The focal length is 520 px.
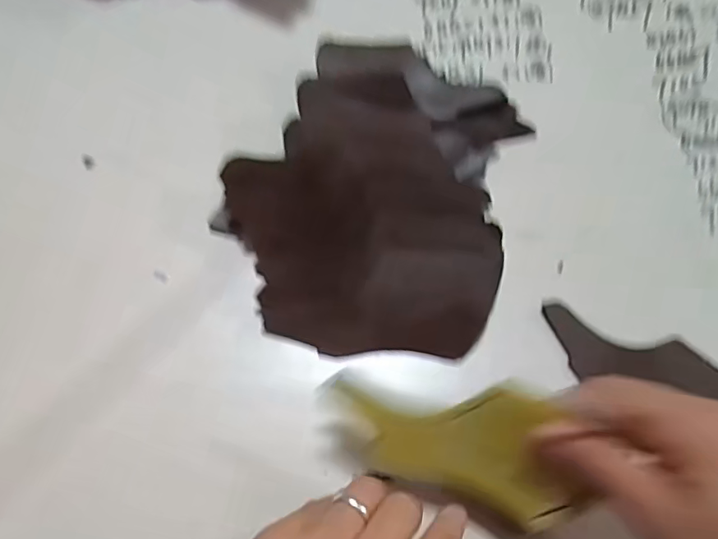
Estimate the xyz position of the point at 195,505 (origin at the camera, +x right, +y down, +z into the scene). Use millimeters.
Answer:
(-96, 138, 305)

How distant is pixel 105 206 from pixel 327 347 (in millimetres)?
202

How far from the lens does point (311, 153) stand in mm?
373

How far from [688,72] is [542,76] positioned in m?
0.132

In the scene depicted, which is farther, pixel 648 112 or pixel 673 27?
pixel 673 27

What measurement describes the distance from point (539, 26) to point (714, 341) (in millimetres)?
316

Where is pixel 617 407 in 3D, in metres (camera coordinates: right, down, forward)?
(0.117, 0.062, 0.237)

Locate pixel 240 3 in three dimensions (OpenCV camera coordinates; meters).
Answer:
(-0.111, -0.250, 0.491)

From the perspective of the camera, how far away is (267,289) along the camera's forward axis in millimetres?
356

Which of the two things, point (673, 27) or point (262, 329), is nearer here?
point (262, 329)

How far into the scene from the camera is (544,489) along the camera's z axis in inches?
10.55

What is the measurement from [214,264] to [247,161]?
78 millimetres

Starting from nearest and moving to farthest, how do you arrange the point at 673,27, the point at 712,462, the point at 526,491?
the point at 712,462
the point at 526,491
the point at 673,27

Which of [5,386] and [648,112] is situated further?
[648,112]

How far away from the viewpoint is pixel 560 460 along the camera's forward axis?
0.836ft

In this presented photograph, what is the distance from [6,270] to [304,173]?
0.219 meters

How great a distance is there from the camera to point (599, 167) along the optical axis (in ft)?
1.374

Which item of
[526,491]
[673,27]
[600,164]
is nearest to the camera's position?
[526,491]

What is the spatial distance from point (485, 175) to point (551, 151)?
6.1 cm

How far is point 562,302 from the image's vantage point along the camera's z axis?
1.178 ft

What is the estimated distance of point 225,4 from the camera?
1.608ft

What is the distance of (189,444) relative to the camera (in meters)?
0.321

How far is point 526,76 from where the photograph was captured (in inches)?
18.23
